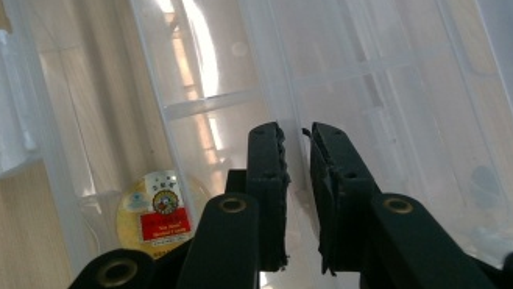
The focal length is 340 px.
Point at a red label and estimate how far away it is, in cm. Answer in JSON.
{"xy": [161, 225], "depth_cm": 23.9}
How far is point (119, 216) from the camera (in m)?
0.233
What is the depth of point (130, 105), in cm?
27.3
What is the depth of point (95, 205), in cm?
25.2
